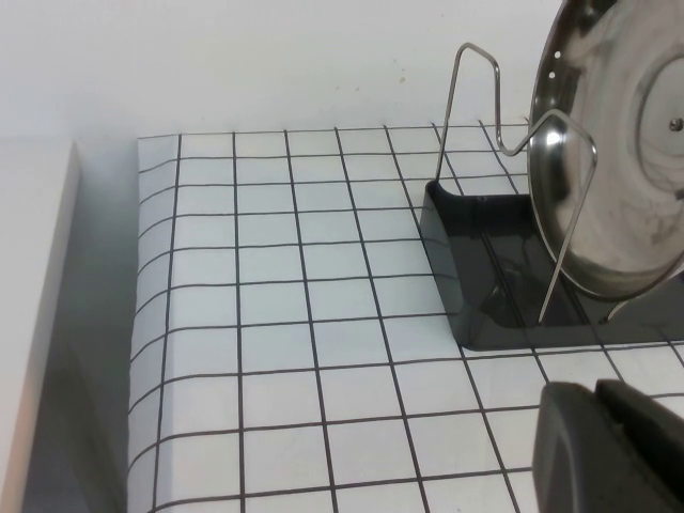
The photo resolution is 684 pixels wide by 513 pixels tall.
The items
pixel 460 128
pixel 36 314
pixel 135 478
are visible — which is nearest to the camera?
pixel 135 478

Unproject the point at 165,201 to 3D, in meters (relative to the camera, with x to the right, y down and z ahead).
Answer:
(-0.143, -0.053, 0.532)

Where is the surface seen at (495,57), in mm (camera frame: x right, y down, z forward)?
(143, -191, 596)

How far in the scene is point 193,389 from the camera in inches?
15.48

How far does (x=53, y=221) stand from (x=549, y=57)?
395 mm

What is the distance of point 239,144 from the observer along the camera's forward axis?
591 mm

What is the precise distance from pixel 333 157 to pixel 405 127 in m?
0.09

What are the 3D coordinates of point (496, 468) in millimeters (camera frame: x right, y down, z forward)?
(88, 114, 363)

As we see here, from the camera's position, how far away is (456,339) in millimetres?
426

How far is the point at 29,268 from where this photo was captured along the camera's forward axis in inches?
18.64

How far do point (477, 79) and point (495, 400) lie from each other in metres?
0.34

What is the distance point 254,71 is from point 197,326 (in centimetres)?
25.6

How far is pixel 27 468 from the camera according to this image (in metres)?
0.38

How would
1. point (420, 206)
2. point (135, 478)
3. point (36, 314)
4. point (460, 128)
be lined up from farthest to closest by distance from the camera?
point (460, 128)
point (420, 206)
point (36, 314)
point (135, 478)

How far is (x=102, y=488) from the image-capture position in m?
0.84

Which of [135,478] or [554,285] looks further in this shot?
[554,285]

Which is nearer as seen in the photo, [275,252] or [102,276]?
[275,252]

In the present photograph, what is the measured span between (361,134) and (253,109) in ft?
0.34

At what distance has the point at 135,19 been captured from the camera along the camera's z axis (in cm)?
53.0

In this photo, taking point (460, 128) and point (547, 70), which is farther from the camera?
point (460, 128)

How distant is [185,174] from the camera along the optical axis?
55.4cm

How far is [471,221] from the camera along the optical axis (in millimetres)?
519

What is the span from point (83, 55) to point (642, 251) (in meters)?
0.46
